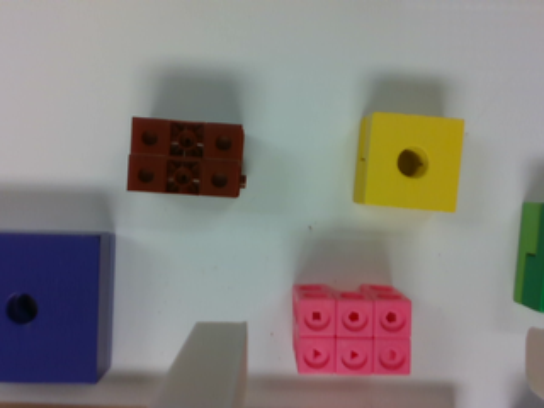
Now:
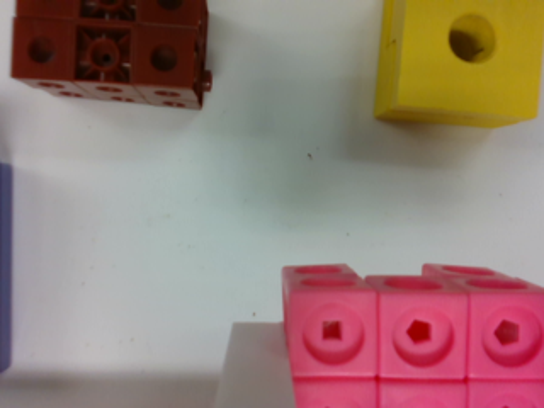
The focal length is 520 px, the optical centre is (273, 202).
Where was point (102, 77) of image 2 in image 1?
[181, 190]
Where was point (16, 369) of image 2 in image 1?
[114, 369]
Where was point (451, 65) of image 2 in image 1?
[399, 179]
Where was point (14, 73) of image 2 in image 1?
[128, 188]
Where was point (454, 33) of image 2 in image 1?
[405, 152]
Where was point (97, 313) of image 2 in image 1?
[169, 331]
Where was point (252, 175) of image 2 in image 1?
[271, 241]
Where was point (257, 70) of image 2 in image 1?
[275, 171]
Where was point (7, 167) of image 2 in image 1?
[113, 236]
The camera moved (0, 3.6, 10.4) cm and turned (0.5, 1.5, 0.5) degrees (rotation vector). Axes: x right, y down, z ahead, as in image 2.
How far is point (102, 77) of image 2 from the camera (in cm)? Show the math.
Same point in image 1: (181, 190)
Lens distortion: small
With the camera's turn undone = (181, 190) rotated by (-0.5, -1.5, -0.5) degrees = (167, 195)
Disparity in y = 195 - 77 = 118 px
Pixels from centre = 195 - 202 = -7 px
Depth = (focal length * move down - pixels from centre * move ahead) / disparity = (520 * 3.6 - (-7) * 10.4) / 118 = (1872 - (-72.8)) / 118 = 1944.8 / 118 = 16.5 cm
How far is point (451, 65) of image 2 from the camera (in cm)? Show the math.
Same point in image 1: (399, 179)
Lens distortion: small
With the camera's turn undone = (399, 179) rotated by (-0.5, -1.5, -0.5) degrees = (384, 183)
Disparity in y = 183 - 65 = 118 px
Pixels from centre = 183 - 202 = -19 px
Depth = (focal length * move down - pixels from centre * move ahead) / disparity = (520 * 3.6 - (-19) * 10.4) / 118 = (1872 - (-197.6)) / 118 = 2069.6 / 118 = 17.5 cm
